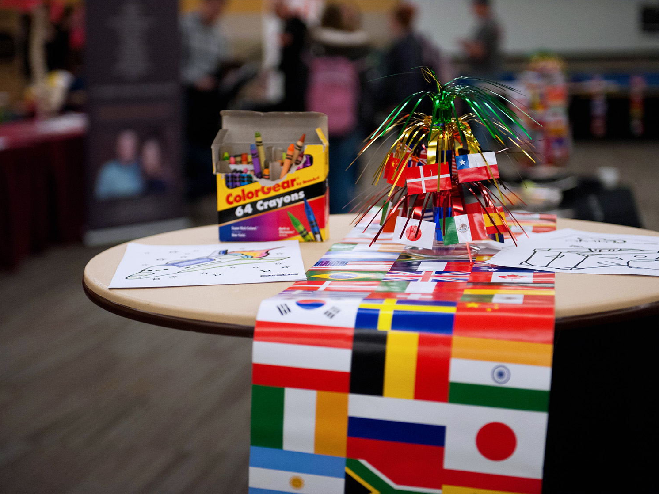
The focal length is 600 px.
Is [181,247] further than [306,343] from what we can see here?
Yes

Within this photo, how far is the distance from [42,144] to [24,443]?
2089mm

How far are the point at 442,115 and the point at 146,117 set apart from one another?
122 inches

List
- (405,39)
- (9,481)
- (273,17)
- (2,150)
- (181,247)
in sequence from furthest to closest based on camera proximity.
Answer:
(273,17) > (405,39) > (2,150) > (9,481) > (181,247)

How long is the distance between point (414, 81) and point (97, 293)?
3160 mm

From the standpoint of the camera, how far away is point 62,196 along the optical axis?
3.50 m

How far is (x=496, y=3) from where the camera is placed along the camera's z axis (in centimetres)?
1003

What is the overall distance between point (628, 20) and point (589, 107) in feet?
5.81

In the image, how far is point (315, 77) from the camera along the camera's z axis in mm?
3404

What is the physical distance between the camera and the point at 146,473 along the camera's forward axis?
1551 mm

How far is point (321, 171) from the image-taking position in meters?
1.06

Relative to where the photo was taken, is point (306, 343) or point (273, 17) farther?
point (273, 17)

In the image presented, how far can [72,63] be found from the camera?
19.7ft

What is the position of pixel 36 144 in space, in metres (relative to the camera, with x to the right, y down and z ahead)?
(-1.58, -0.55, 3.24)

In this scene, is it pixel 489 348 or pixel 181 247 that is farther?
pixel 181 247

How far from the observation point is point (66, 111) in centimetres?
485

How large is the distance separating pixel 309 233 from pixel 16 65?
219 inches

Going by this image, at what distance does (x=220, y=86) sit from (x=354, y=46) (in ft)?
4.42

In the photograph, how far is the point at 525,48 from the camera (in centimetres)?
998

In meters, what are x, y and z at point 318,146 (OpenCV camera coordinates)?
(-0.02, -0.18, 1.05)

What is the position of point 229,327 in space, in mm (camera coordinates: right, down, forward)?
(-120, 96, 717)

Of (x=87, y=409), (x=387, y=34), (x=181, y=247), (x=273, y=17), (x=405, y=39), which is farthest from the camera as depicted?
(x=387, y=34)

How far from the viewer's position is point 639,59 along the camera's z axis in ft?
31.6
